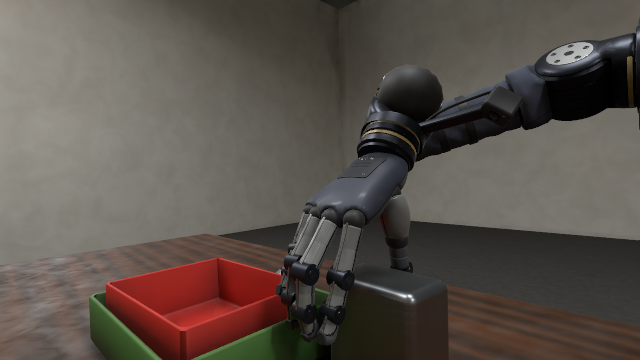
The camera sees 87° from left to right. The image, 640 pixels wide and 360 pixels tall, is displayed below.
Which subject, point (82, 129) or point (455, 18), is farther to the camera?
point (455, 18)

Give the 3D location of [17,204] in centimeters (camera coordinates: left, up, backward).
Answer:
(360.9, -29.2, -405.7)

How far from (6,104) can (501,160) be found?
23.139ft

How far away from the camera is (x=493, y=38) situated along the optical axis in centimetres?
584.9

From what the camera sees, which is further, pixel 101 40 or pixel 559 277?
pixel 101 40

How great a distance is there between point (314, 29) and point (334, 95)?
1.523 m

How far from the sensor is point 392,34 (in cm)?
722.7

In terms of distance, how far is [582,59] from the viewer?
0.515m

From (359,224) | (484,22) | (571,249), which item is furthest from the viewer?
(484,22)

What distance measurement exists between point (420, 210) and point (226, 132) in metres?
4.075

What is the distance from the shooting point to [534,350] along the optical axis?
331 millimetres

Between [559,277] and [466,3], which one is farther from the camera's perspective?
[466,3]

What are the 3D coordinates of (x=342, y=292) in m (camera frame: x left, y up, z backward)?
(-0.017, -0.084, -0.253)

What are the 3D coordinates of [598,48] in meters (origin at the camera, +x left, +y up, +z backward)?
(-0.421, 0.199, -0.514)

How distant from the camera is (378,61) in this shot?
749.3 centimetres

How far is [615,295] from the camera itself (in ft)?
8.843

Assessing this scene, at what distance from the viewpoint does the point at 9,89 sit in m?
4.012

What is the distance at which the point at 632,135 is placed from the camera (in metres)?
4.662

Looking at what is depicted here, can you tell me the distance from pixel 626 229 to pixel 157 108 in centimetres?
700.9

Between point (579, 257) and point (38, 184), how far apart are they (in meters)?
6.476

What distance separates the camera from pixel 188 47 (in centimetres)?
557.0

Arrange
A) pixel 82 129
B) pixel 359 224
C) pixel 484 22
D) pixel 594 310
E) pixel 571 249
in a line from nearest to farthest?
pixel 359 224 < pixel 594 310 < pixel 571 249 < pixel 82 129 < pixel 484 22

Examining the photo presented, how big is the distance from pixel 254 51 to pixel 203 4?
115.4 centimetres
